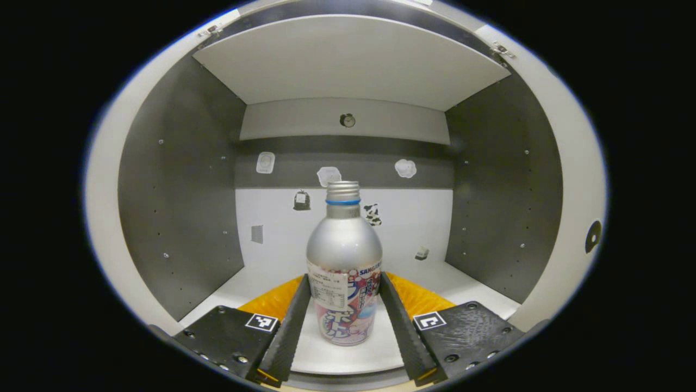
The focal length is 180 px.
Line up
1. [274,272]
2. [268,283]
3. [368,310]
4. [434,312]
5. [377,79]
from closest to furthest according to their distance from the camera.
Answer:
[434,312], [368,310], [377,79], [268,283], [274,272]

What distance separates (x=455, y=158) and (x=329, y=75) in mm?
329

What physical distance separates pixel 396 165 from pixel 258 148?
0.280 meters

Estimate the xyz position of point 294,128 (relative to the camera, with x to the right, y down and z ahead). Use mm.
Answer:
(-104, -159, 309)

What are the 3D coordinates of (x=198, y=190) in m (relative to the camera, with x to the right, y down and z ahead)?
(-0.227, -0.015, 0.192)

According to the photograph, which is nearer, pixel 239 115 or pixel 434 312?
pixel 434 312

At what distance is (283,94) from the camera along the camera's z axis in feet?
0.921

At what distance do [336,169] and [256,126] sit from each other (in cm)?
20.4

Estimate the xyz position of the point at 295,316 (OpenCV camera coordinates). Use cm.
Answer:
(-3.2, 8.1, 8.0)

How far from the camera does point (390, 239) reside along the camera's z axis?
0.342 m

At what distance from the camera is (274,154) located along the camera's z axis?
0.308 metres

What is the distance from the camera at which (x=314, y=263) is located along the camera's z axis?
0.347ft

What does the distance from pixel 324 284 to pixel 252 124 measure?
0.364 m

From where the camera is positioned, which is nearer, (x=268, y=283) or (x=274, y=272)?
(x=268, y=283)

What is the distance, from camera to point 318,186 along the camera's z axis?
0.322 m

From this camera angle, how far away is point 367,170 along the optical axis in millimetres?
329

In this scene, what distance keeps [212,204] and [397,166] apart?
1.173 ft

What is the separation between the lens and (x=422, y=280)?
0.291 meters

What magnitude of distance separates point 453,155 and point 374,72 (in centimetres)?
26.8

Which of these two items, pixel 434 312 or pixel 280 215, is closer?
pixel 434 312

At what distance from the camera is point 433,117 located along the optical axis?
336mm

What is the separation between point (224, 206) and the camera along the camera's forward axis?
0.269m

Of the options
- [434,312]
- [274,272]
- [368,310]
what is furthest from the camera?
[274,272]
